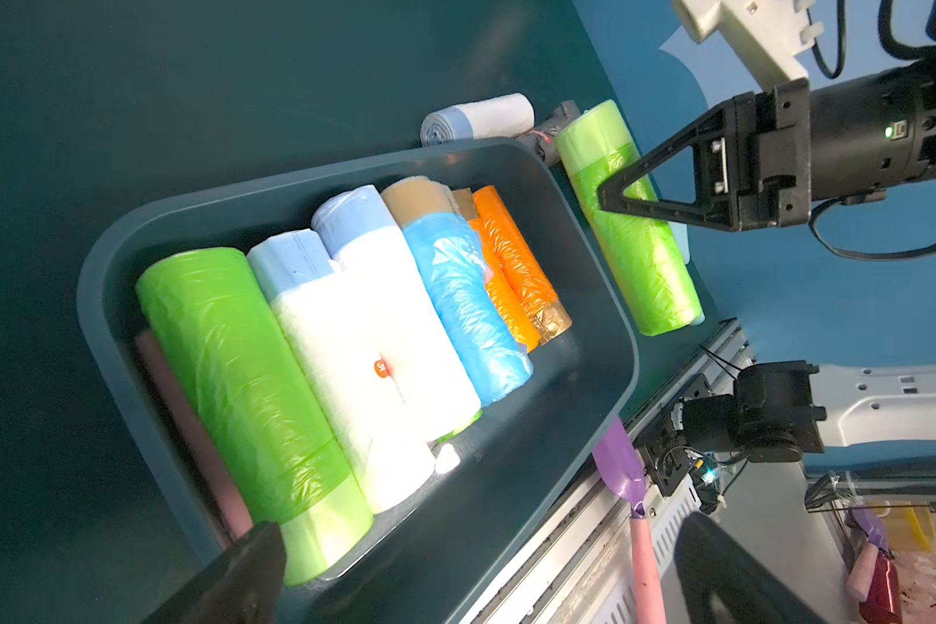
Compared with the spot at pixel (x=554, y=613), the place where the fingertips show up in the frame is higher.
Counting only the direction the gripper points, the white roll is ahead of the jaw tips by 0.359 meters.
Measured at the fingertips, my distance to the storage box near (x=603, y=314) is 0.319 meters.
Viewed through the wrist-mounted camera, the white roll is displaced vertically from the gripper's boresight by 0.067 meters up.
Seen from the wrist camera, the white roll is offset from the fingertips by 0.006 meters right.
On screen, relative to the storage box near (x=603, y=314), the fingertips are lower.
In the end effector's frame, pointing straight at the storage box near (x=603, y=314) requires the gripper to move down.
